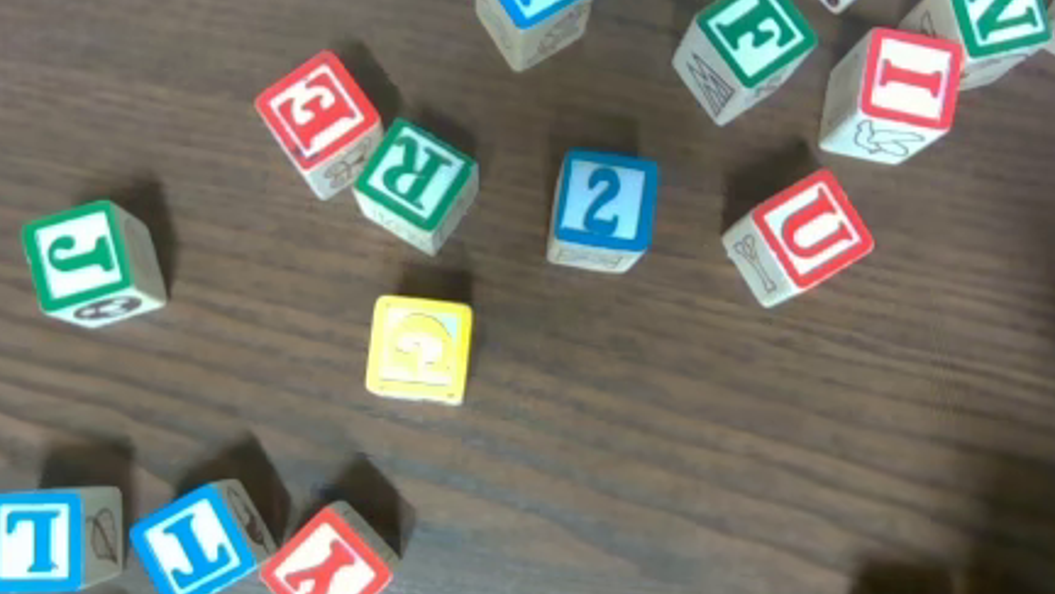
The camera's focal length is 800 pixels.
Planning a pinch grasp: is the yellow cube at column 421, row 333 narrower than the 2.8 inches finger gap? Return a boolean.

true

How wide does the blue-lettered block at column 604, row 204 measure (inches)?

about 1.2 inches

i need the depth for the yellow cube at column 421, row 333
[inches]

about 9.7 inches

In three-dimensional space, how far apart are the blue-framed cube at column 203, row 541 and the yellow cube at column 421, row 333 (inches)?

about 3.6 inches

How far is the blue-framed cube at column 203, row 541 from me, looking through this camera (inches)?

about 9.5 inches

